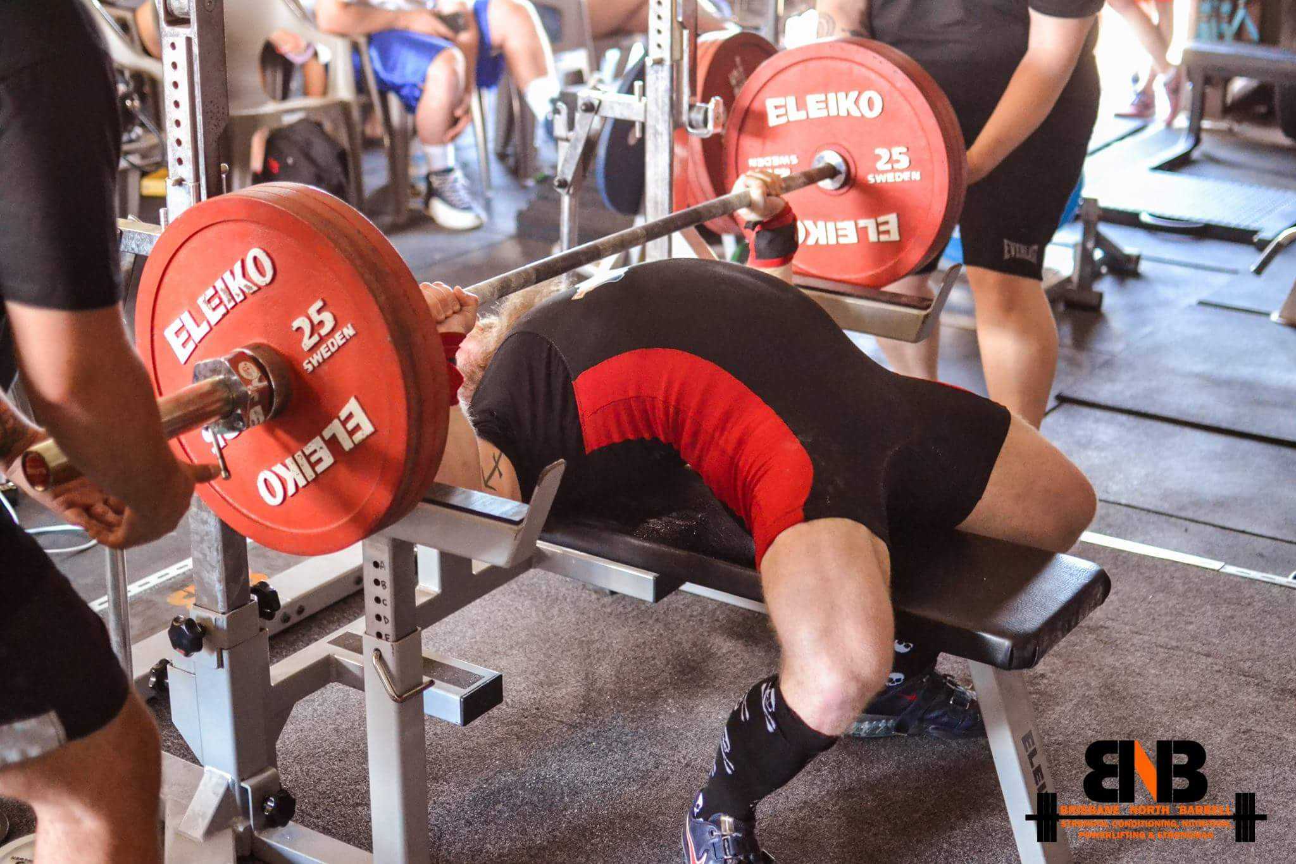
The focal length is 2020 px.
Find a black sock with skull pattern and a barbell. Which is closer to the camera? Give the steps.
Black sock with skull pattern: at (759, 753), depth ≈ 277.0 cm
Barbell: at (359, 325), depth ≈ 247.5 cm
Comparison: 247.5 < 277.0
Closer to the camera: barbell
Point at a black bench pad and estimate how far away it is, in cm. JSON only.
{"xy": [926, 582], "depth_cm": 285.7}
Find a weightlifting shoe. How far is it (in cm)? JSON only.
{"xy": [922, 710], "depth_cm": 326.7}
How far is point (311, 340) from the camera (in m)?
2.52
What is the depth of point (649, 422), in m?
2.94
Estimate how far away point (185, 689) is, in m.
2.92
